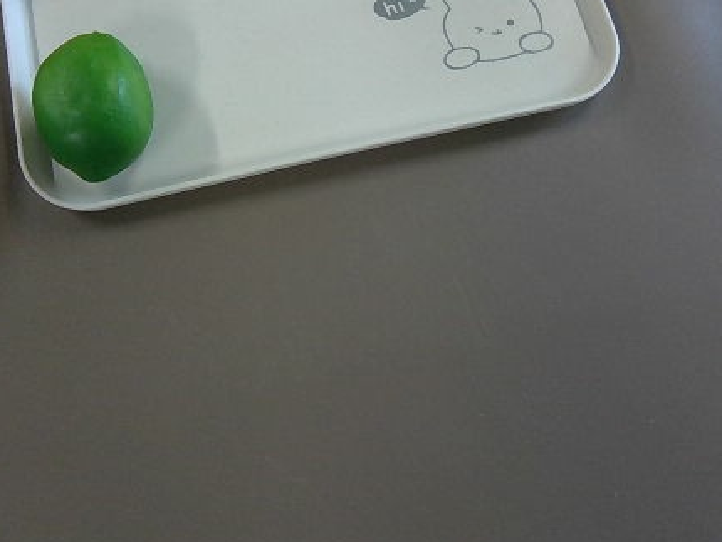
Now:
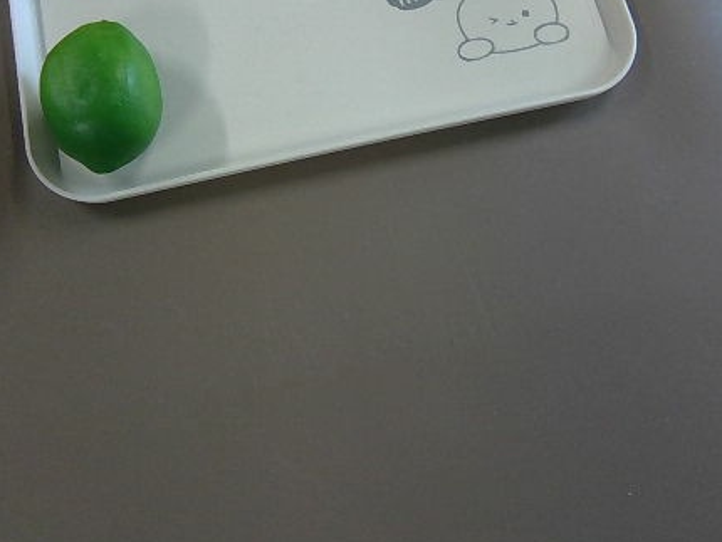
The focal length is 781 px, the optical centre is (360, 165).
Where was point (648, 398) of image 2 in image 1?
[633, 400]
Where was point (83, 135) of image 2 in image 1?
[75, 144]
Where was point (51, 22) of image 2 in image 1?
[44, 34]
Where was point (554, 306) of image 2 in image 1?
[540, 310]
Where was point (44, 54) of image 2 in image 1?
[37, 65]
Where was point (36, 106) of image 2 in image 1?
[29, 116]
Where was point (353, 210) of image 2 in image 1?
[342, 217]
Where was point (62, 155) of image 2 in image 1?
[55, 164]
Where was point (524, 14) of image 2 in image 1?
[509, 23]
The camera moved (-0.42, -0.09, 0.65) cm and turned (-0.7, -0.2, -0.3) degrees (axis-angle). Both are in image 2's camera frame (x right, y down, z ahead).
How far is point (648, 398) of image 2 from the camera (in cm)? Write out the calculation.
Same point in image 1: (633, 400)
Lens distortion: small
Without the rotation = (633, 400) rotated by (0.7, 0.2, 0.3) degrees = (634, 391)
Shift in x = 634 - 648 = -14 px
Pixels from centre = 634 - 360 = 274 px
Depth = (focal length * move right - pixels from centre * move ahead) / shift = (781 * (-0.42) - 274 * 0.65) / (-14) = (-328.02 - 178.1) / (-14) = -506.12 / (-14) = 36.2 cm
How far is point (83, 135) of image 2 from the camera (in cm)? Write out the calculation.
Same point in image 1: (75, 144)
Lens distortion: small
Without the rotation = (75, 144) rotated by (0.7, 0.2, 0.3) degrees = (78, 133)
Shift in x = 78 - 83 = -5 px, too small to triangulate
Estimated depth ~ 34.7 cm
